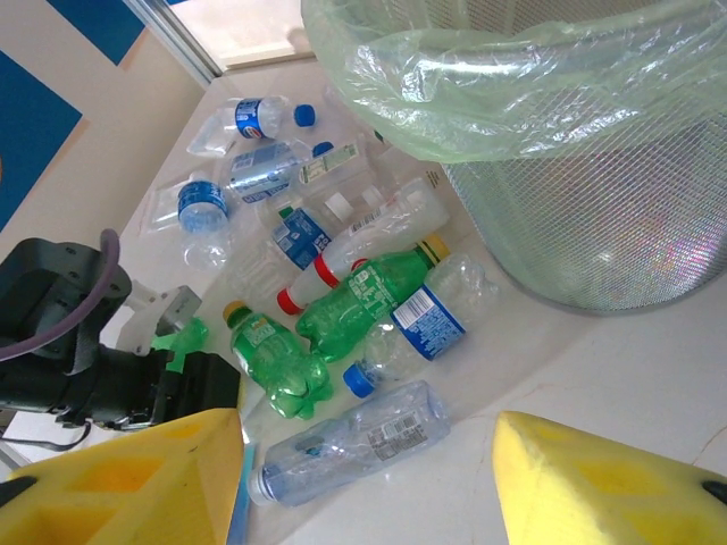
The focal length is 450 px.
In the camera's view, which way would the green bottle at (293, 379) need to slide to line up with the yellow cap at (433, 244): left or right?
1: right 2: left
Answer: 1
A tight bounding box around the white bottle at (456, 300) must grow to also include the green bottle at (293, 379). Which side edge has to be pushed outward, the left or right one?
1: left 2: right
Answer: 1
